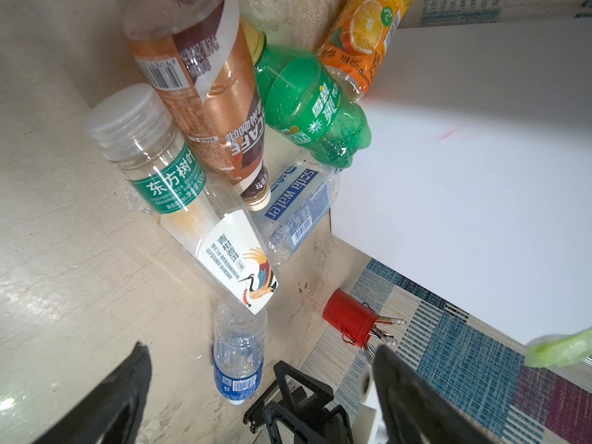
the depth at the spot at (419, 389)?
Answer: about 7.7 cm
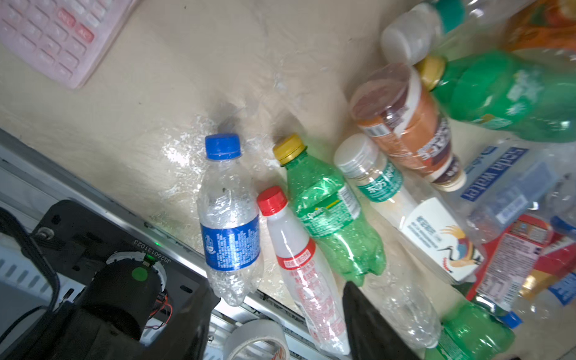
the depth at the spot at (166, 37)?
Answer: about 16.7 cm
